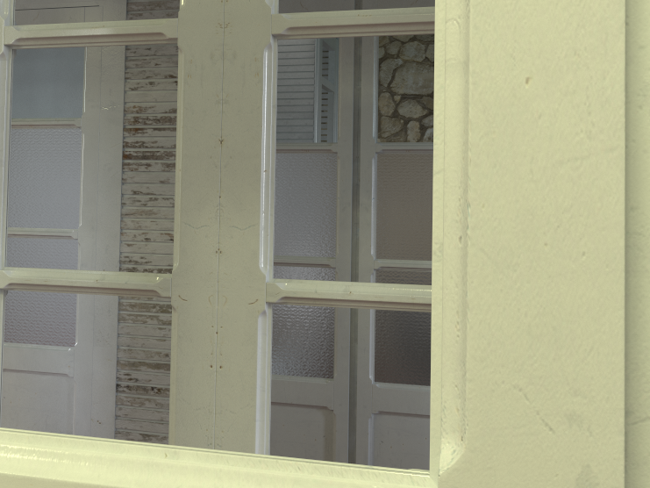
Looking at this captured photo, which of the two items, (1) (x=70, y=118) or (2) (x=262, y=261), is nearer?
(2) (x=262, y=261)

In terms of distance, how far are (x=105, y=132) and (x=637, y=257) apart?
2.84 metres

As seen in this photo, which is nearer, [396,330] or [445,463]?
[445,463]

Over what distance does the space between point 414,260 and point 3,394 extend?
1738 mm

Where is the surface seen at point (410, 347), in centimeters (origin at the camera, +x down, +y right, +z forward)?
(36, 30, 276)

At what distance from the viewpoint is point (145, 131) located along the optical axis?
9.67 ft

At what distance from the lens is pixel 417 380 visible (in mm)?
2756

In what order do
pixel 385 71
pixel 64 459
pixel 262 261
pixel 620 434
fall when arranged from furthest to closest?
1. pixel 385 71
2. pixel 262 261
3. pixel 64 459
4. pixel 620 434

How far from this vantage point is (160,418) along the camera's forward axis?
2.98m

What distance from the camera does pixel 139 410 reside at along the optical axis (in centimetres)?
300

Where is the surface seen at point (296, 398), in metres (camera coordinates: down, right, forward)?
(0.55, -0.10, 2.84)

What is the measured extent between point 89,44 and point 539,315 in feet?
3.88

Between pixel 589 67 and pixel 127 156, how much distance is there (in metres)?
2.79

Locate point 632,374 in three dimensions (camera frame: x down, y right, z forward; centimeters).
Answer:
(6, 14, 36)

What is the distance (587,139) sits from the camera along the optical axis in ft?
1.09

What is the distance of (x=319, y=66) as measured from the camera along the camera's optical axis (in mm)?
2783

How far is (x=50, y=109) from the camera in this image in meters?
3.04

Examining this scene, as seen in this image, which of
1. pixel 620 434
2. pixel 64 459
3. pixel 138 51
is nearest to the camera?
pixel 620 434

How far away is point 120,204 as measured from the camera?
9.77 feet

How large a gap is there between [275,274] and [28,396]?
1138mm

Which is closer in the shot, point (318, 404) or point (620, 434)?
point (620, 434)

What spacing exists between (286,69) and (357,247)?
0.70m

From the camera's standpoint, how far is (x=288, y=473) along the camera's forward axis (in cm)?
38
